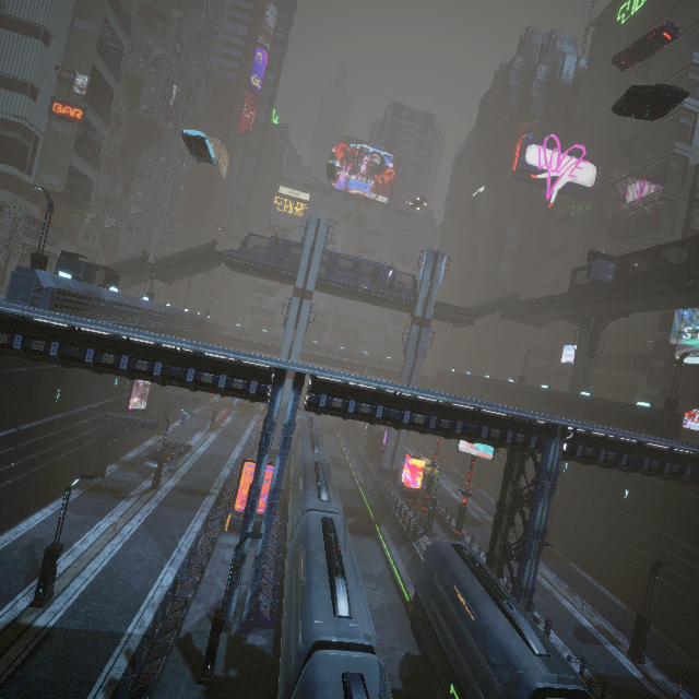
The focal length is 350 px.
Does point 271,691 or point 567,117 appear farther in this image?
point 567,117

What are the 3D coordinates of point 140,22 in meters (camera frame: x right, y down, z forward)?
(-33.79, -52.85, 56.47)

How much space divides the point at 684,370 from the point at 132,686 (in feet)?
154

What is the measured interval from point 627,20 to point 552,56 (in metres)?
20.2

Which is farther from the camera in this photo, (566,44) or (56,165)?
(566,44)

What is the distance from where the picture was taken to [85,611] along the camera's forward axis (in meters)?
15.1

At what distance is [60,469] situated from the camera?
22547 mm

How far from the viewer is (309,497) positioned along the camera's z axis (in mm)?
21344

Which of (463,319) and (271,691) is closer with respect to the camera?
(271,691)

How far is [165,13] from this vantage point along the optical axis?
55.8 metres

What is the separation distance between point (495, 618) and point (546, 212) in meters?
78.2

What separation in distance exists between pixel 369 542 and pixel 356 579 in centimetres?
1510

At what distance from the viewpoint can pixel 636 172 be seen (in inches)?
1980

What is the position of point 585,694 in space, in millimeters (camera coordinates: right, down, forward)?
(7236, 10545, 10695)

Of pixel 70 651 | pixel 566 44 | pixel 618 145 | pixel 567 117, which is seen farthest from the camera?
pixel 566 44

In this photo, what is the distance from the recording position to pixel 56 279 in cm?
1947

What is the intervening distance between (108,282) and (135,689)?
2807cm

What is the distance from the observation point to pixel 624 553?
25.7 meters

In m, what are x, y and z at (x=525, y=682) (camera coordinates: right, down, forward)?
(6.26, 11.81, 12.41)

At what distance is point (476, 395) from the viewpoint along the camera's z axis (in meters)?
50.0

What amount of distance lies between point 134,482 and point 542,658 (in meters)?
28.7

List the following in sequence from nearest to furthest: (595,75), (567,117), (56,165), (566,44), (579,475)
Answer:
(579,475), (56,165), (595,75), (567,117), (566,44)

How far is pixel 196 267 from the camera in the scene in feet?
133
